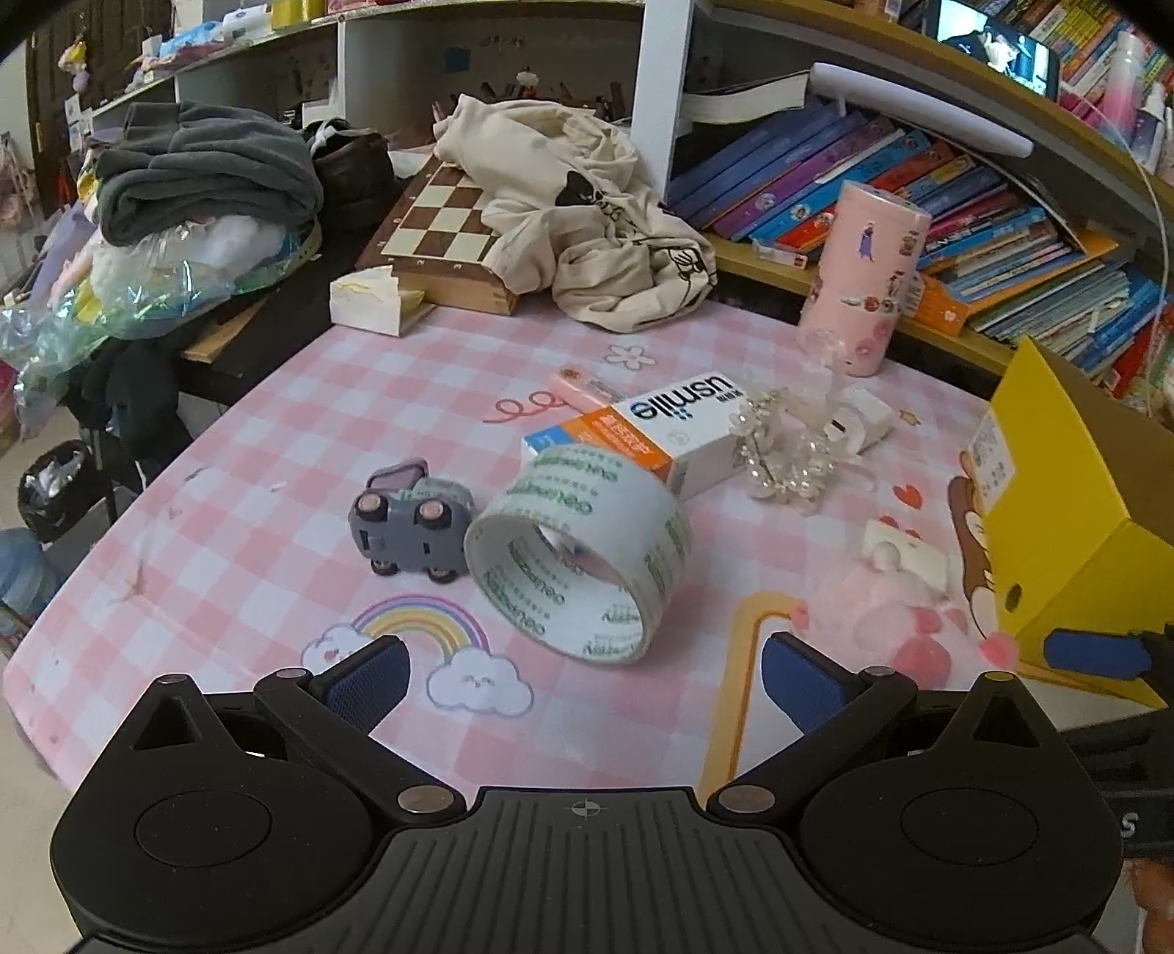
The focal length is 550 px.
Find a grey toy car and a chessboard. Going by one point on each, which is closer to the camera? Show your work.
Grey toy car: pixel (409, 521), depth ~ 23.1 cm
Chessboard: pixel (434, 240), depth ~ 41.8 cm
Comparison: 23.1 < 41.8
Closer to the camera: grey toy car
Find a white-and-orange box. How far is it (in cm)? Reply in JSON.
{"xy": [674, 428], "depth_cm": 28.9}
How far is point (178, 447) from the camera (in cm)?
37.2
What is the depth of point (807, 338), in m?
0.45
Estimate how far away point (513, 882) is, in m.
0.05
